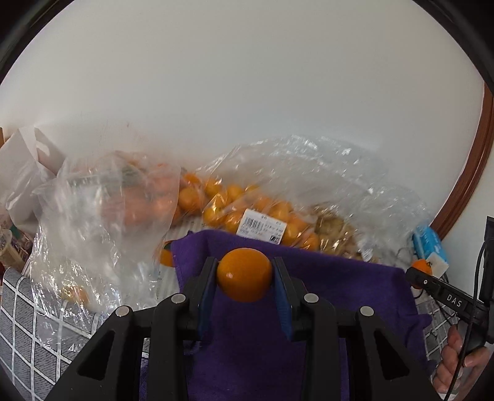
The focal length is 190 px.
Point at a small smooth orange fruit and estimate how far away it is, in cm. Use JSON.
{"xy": [244, 273], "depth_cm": 9.7}
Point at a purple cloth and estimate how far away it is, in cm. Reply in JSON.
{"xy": [246, 359], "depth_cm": 13.3}
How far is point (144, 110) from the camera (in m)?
0.239
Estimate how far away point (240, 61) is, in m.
0.201
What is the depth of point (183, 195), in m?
0.237
